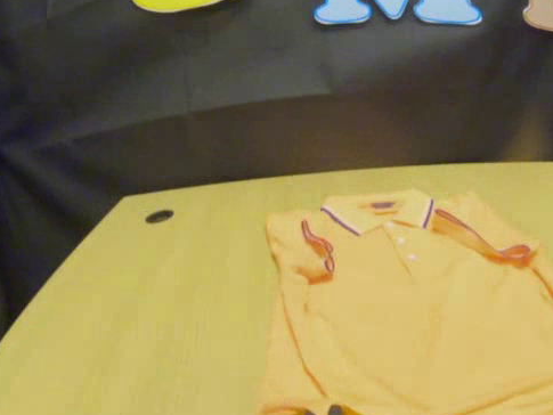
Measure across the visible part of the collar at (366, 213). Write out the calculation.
True size ≈ 17.7 cm
Opposite edges: (329, 217), (434, 207)
Apparent size = √((434 − 329)² + (217 − 207)²) = 105 px
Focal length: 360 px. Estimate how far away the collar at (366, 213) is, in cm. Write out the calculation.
Distance = focal length × true size ÷ apparent size = 360 × 17.7 ÷ 105 = 60.7 cm
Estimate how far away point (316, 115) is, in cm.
79.6
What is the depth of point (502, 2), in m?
0.63
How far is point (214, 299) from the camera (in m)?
0.44
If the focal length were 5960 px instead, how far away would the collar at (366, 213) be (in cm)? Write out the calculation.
Distance = focal length × true size ÷ apparent size = 5960 × 17.7 ÷ 105 = 1004.7 cm
